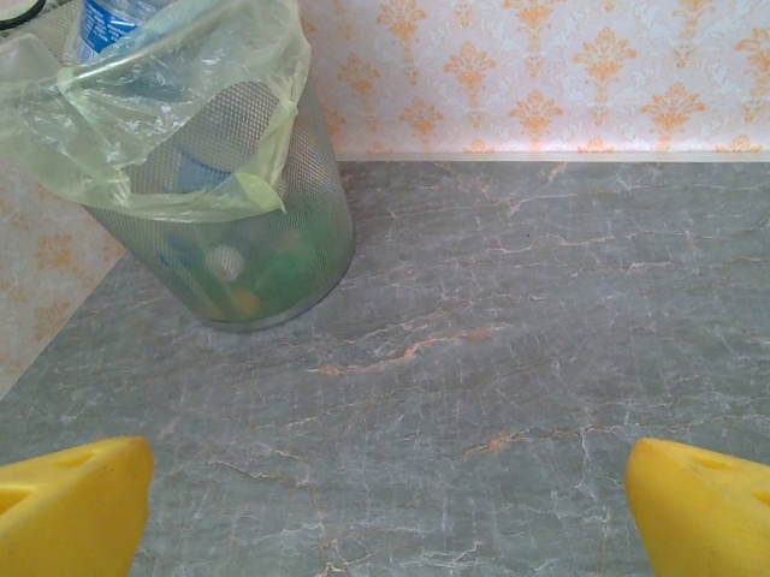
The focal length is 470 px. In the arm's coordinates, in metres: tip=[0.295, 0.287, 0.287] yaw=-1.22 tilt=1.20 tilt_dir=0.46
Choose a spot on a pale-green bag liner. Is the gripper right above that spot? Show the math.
Pale-green bag liner: at (146, 134)
Where the gripper would land: below the picture
Gap right in the picture ~ -0.155 m
Gap up in the picture ~ 0.219 m
Picture right, in the arm's axes = (cos(yaw), sin(yaw)) = (cos(-1.22), sin(-1.22)) = (0.344, -0.939)
Picture up, in the arm's axes = (-sin(yaw), cos(yaw)) = (0.939, 0.344)
Move = gap right * picture right + gap up * picture up = -0.155 * (0.344, -0.939) + 0.219 * (0.939, 0.344) = (0.152, 0.221) m
Target = tip + move = (0.295, 0.287) + (0.152, 0.221) = (0.447, 0.508) m
Distance to move = sqrt(0.152**2 + 0.221**2) = 0.268 m
Lined up (within 0.02 m)? 0.268 >= 0.02, so no
